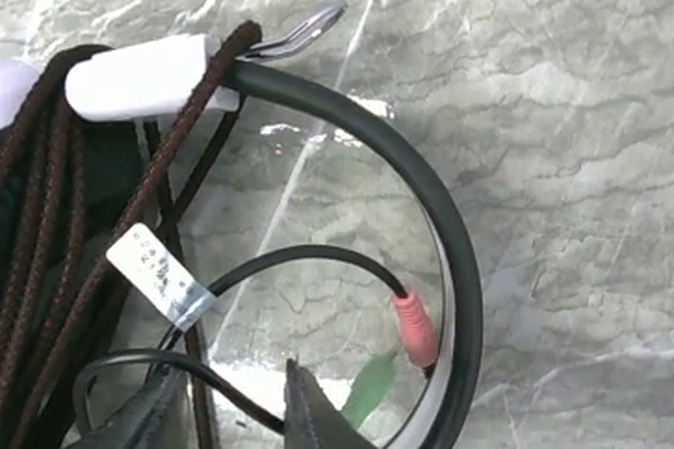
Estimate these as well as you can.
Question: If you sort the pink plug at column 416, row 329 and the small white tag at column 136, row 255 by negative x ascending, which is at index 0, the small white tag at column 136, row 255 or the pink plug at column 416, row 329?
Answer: the pink plug

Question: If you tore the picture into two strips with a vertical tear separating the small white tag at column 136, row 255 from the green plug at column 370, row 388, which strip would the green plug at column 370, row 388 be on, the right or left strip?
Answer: right

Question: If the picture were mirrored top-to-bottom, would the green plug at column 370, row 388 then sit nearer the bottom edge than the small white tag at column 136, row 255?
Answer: no

